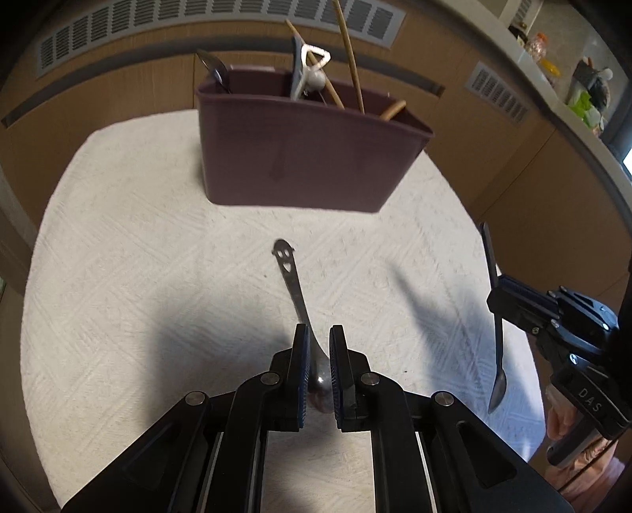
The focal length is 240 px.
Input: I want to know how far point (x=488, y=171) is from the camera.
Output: Somewhere near 22.8 inches.
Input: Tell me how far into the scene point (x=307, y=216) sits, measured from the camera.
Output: 8.6 inches.
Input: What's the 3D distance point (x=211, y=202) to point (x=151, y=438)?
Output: My estimate is 7.6 inches.
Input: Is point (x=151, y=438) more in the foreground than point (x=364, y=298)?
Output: Yes.
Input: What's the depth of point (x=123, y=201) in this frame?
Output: It's roughly 6.8 inches from the lens.
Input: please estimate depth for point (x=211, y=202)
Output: Point (x=211, y=202) sits about 7.8 inches away.
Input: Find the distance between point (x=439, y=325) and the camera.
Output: Maybe 7.7 inches.
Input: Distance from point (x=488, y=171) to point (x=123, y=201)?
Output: Roughly 34.0 inches.
